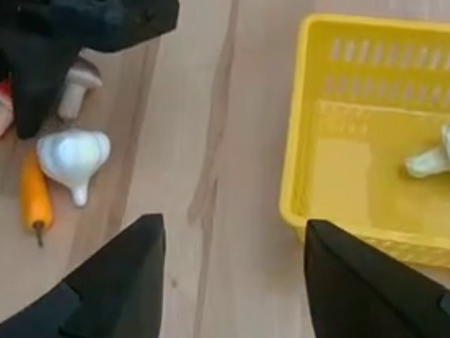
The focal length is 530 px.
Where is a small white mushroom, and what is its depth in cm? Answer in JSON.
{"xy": [83, 75], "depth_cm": 30.1}
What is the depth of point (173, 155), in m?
0.296
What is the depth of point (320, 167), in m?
0.280
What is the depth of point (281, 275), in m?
0.258
